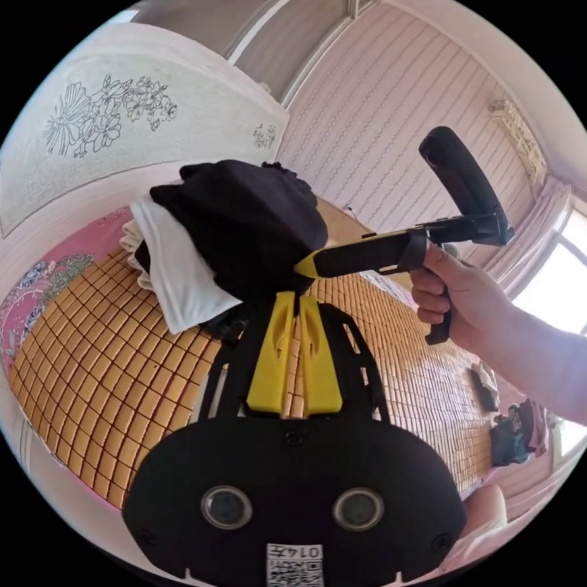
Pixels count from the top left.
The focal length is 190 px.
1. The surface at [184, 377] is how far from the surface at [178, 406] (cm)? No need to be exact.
5cm
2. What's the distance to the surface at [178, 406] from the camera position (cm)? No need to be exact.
22cm, roughly.
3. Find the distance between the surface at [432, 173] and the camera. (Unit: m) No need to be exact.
Approximately 1.34m.
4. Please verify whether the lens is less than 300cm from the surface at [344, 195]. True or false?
true
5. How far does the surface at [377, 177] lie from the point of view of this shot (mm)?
About 1526mm from the camera.
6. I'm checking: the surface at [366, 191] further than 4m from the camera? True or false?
false
